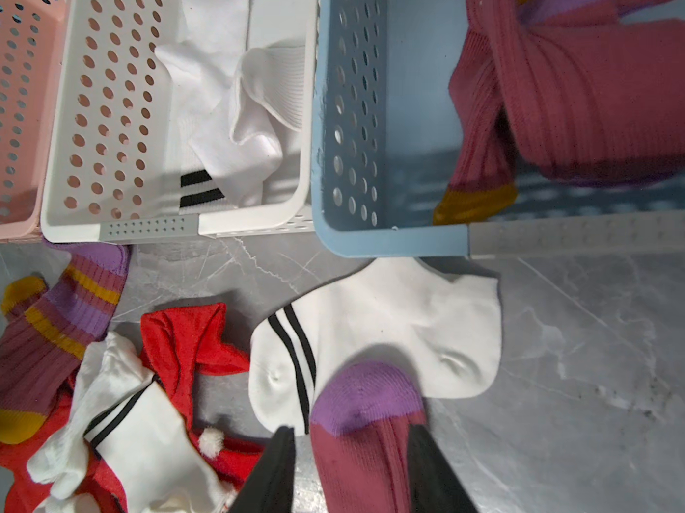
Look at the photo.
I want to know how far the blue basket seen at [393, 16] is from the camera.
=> 236mm
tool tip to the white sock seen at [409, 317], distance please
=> 120mm
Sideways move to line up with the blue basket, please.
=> 34mm to the right
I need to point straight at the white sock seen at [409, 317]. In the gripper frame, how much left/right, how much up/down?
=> 41mm to the right / 37mm down
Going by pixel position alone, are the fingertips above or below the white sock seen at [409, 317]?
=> below
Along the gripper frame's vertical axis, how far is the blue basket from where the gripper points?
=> 125mm up
